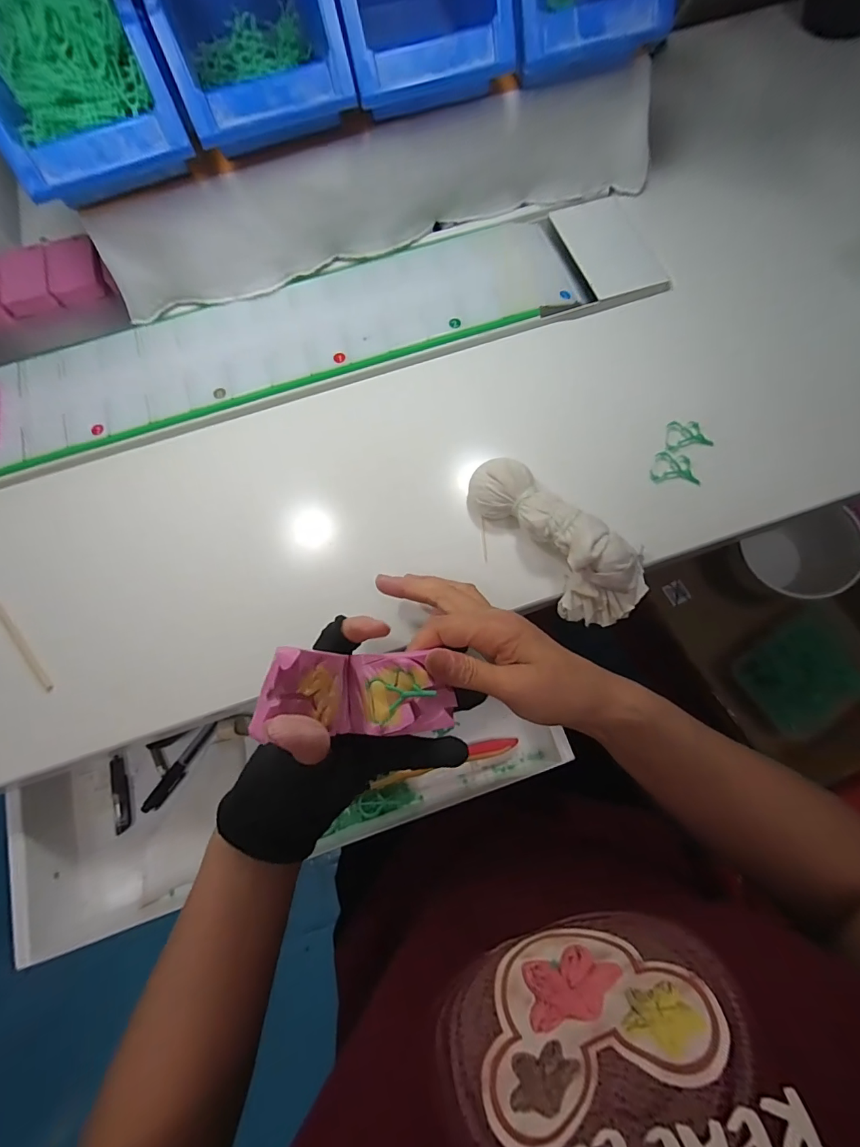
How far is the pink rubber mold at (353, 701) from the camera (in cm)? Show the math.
Endpoints: (253, 713), (458, 703)
Real size ~ 11.5 cm
Size in the image = sqrt((458 - 253)**2 + (713 - 703)**2) = 205 px
Focal length ~ 450 px
Distance = focal length * real size / size in the image = 450 * 11.5 / 205 = 25.2 cm
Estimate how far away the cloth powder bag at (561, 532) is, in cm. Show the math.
Endpoints: (479, 465), (629, 614)
Real size ~ 16.3 cm
Size in the image = sqrt((629 - 479)**2 + (614 - 465)**2) = 211 px
Distance = focal length * real size / size in the image = 450 * 16.3 / 211 = 34.8 cm
